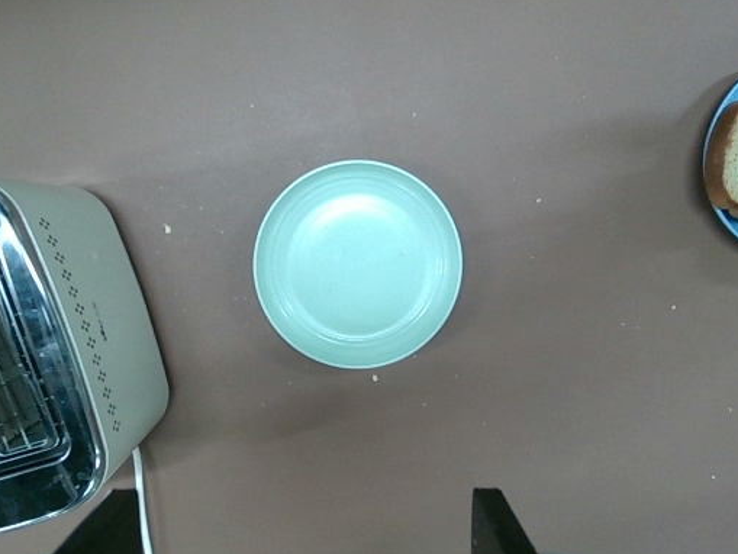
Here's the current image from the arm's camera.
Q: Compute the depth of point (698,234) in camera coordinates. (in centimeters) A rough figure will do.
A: approximately 58 cm
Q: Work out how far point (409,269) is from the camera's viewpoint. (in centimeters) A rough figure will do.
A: approximately 55 cm
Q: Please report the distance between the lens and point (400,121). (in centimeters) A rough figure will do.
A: approximately 55 cm
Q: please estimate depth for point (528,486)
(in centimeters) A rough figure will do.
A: approximately 60 cm
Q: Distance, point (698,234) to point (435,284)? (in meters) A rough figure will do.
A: approximately 0.27 m
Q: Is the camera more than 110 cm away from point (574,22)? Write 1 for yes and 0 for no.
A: 0
